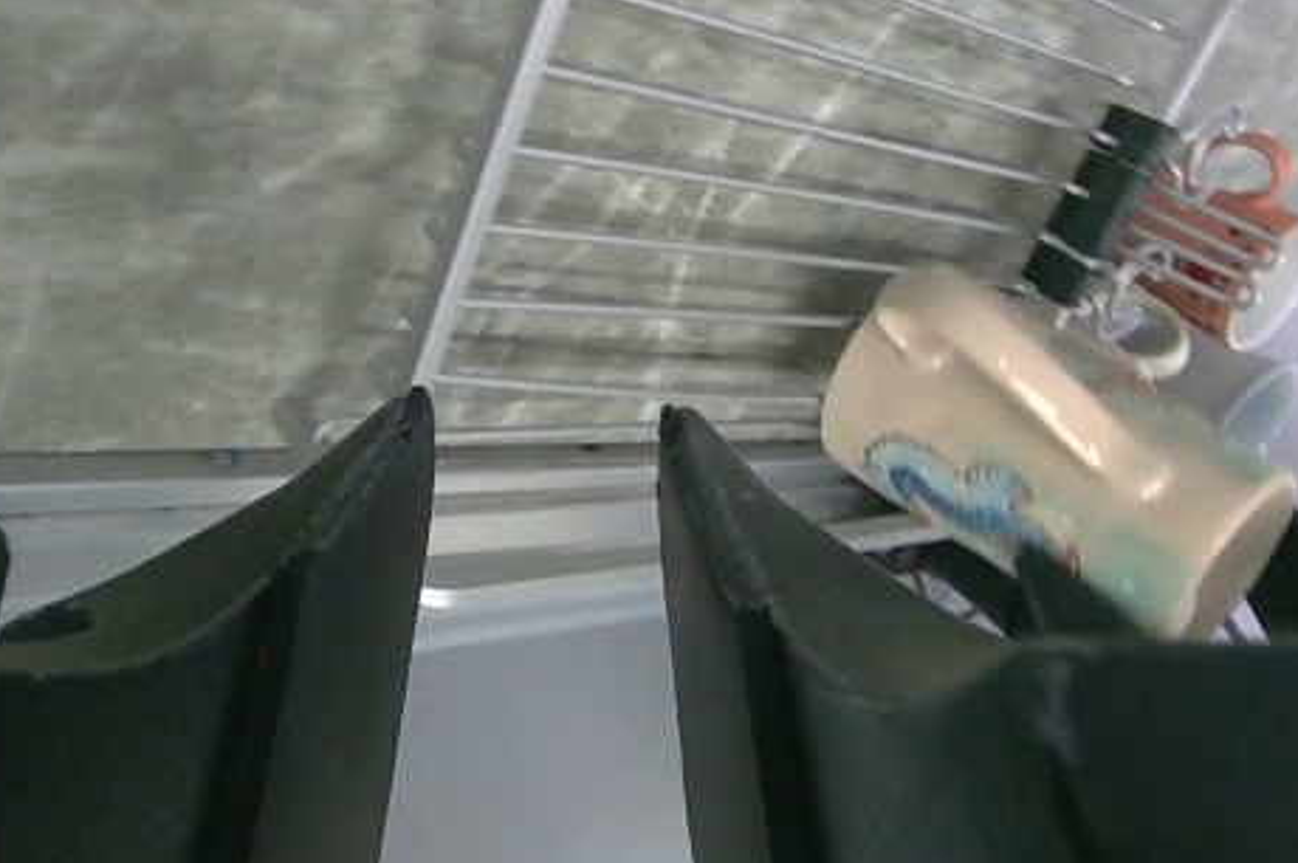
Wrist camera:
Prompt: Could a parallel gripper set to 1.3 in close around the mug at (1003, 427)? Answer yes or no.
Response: no

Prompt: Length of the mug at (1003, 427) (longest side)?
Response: roughly 6 in

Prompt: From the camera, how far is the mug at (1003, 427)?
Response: roughly 15 in

